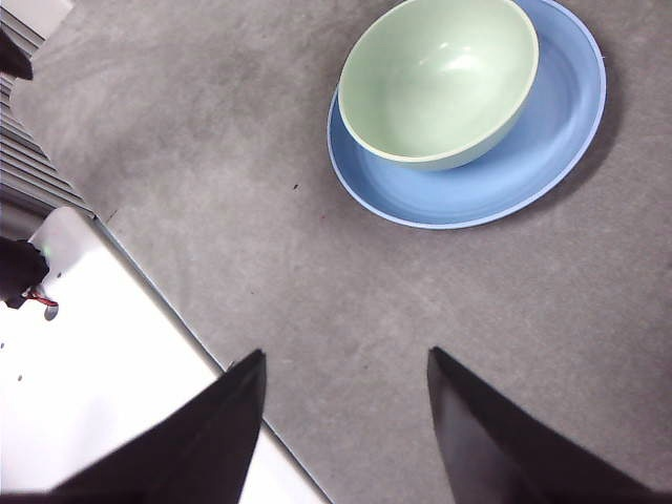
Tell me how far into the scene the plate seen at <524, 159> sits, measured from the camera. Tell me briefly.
The depth is 33.7cm.
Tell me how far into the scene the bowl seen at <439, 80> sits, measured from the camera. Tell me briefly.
The depth is 37.9cm.
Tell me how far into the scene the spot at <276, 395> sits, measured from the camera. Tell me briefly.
The depth is 35.7cm.
